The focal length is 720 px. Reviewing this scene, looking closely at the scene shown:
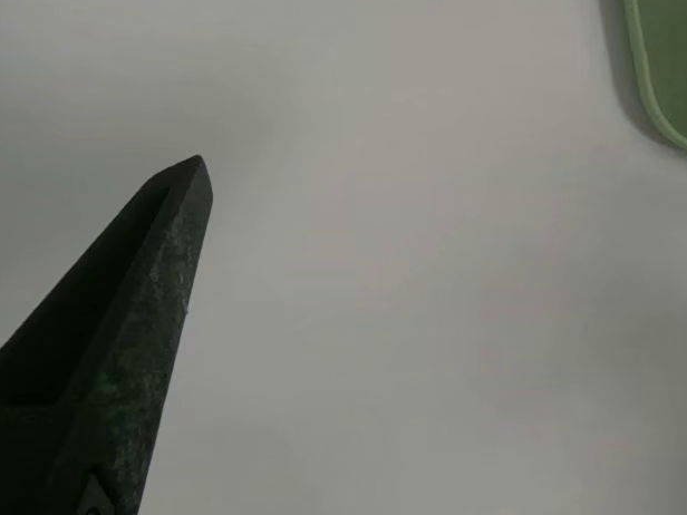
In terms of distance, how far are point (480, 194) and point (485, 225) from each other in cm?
1.3

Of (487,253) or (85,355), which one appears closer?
(85,355)

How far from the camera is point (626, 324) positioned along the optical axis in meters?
0.294

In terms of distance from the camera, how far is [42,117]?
0.287m

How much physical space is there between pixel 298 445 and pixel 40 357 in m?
0.222

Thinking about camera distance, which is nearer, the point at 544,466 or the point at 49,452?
the point at 49,452

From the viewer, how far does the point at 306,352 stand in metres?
0.294

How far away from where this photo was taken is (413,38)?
28.5 centimetres

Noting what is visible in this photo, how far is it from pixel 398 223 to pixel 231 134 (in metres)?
0.075

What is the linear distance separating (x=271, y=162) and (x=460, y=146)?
0.076 m

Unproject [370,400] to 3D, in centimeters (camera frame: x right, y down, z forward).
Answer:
(1.2, 5.7, 29.6)

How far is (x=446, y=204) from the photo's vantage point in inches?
11.42

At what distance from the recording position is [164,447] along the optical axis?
29.7 centimetres

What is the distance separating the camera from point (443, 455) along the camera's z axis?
298 millimetres

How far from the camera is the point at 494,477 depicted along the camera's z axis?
299mm

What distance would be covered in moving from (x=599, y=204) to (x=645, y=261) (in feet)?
0.103

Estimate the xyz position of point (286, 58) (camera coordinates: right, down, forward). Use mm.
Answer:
(-22, -79, 285)

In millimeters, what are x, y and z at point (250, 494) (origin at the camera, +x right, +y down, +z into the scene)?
(-36, 94, 299)

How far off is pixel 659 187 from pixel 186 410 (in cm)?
21.4

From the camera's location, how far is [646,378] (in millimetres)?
296
